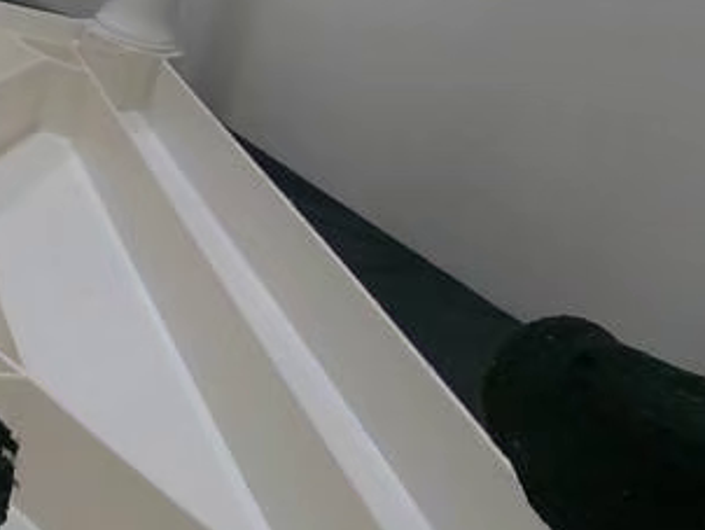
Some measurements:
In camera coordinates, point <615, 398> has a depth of 0.08 m.
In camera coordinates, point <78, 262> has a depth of 0.34 m.
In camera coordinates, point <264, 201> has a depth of 0.38 m.
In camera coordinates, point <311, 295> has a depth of 0.33 m.
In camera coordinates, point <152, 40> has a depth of 0.49 m.
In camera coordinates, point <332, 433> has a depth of 0.28 m.
